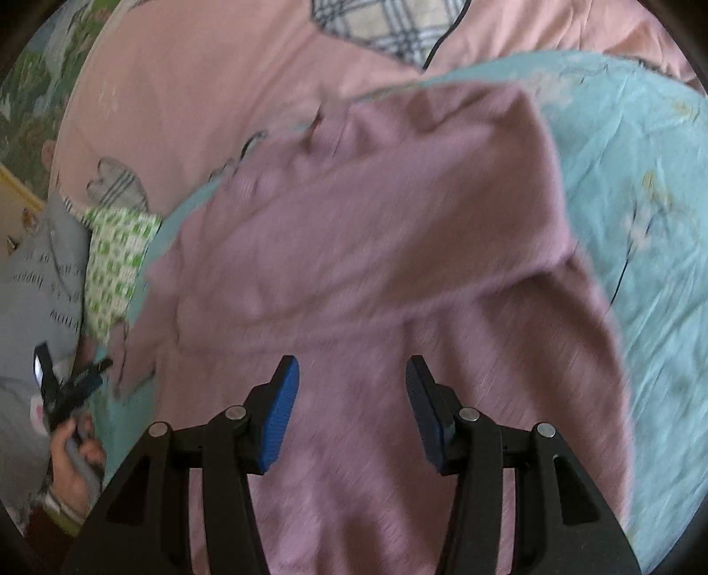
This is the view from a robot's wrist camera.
(1) Is the point at <302, 221> farther from the camera than the point at <437, 287>, or is it the other way around? Tell me briefly.
Solution: The point at <302, 221>.
(2) Tell which is farther away: the point at <429, 101> or the point at <498, 354>. Tell me briefly.
Solution: The point at <429, 101>.
(3) Judge whether the point at <256, 216> lies more than 5 inches away from the camera.
Solution: yes
(4) What's the spatial distance between the point at <302, 221> and the point at <256, 216>, in inches? Tell me briefly.
Solution: Roughly 2.4 inches.
(5) Between the point at <481, 263> and the point at <498, 354>, how far is it, in inches? Tell me briefly.
Solution: Best guess: 2.1 inches.
(6) Compare the depth of the point at <189, 274> and the point at <481, 263>. Which is farther? Tell me briefly.
Solution: The point at <189, 274> is further.
